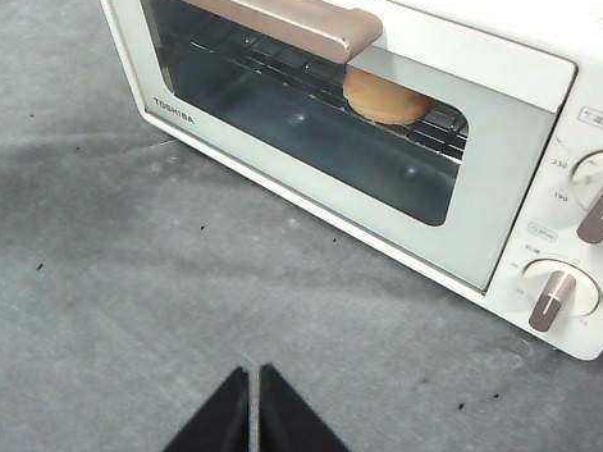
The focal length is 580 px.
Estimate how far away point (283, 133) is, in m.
0.461
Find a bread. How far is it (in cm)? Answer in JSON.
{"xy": [375, 97], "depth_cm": 33.8}
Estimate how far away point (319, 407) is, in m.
0.347
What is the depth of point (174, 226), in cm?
44.3
